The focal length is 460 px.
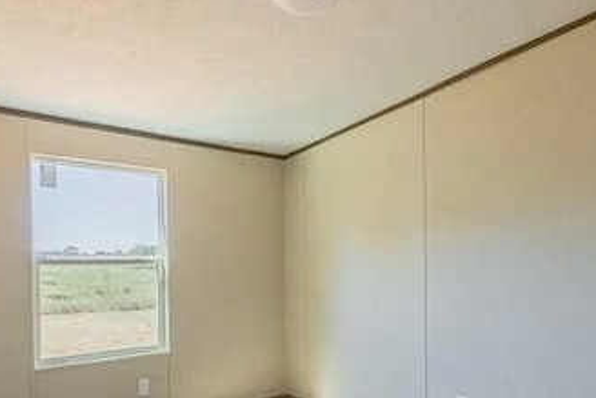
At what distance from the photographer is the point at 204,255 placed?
4038 mm

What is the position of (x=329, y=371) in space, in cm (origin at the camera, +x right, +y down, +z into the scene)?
(29, 156, 395)

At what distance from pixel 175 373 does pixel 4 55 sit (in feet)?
8.30

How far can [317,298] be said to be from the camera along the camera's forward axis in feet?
13.8

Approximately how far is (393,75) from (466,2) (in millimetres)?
774

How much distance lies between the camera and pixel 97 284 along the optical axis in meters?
3.45

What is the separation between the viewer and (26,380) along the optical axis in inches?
119

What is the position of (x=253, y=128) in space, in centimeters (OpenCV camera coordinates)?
(-36, -54, 388)

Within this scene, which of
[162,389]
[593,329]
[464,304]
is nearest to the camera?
[593,329]

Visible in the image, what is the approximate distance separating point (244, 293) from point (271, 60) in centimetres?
224

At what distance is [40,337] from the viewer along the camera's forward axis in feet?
10.3

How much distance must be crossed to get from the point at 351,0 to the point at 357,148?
5.73ft

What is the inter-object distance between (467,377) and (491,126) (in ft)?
5.30

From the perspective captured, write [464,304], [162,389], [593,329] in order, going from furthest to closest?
[162,389]
[464,304]
[593,329]

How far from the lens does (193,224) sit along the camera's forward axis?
158 inches

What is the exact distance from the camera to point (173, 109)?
11.2ft

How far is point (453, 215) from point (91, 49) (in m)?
2.37

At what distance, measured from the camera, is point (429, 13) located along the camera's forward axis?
95.0 inches

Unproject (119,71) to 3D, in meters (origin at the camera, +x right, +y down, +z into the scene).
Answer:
(-1.03, -0.71, 2.80)

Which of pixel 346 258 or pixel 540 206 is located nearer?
pixel 540 206

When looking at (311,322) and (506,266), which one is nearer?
(506,266)

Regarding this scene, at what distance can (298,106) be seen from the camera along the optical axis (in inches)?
137

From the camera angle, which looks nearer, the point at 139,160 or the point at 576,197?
the point at 576,197
